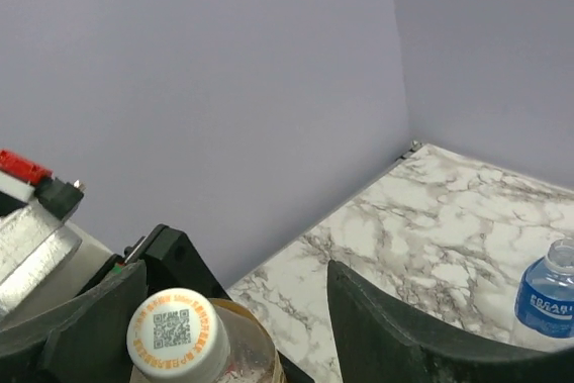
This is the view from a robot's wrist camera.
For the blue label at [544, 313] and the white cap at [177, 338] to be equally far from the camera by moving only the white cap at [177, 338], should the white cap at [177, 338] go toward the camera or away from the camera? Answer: away from the camera
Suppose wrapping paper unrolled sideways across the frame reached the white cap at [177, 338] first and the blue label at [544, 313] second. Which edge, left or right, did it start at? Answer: left
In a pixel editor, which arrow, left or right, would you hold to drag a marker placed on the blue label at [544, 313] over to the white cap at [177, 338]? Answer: left
